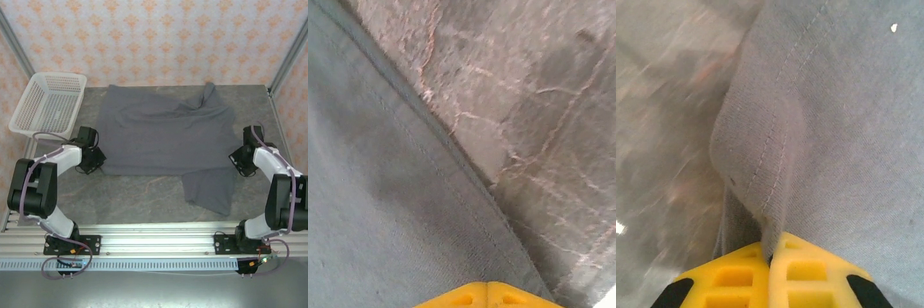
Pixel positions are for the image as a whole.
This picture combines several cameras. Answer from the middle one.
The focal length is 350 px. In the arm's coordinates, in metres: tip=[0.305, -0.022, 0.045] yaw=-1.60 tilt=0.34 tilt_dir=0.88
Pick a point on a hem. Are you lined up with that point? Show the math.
Hem: pixel (469, 199)
Where the gripper would land: (513, 247)
Error right in the image ≈ -0.015 m
Error up in the image ≈ 0.017 m
Image right, in the arm's axes = (cos(yaw), sin(yaw)) = (cos(-1.60), sin(-1.60)) = (-0.029, -1.000)
Image up, in the arm's axes = (-sin(yaw), cos(yaw)) = (1.000, -0.029)
Move = error right * image right + error up * image up = -0.015 * (-0.029, -1.000) + 0.017 * (1.000, -0.029) = (0.017, 0.015) m
Target = tip + move = (0.305, -0.022) + (0.017, 0.015) = (0.322, -0.007) m
Distance to move = sqrt(0.017^2 + 0.015^2) = 0.023 m
Lined up (within 0.02 m)? 0.023 >= 0.02, so no
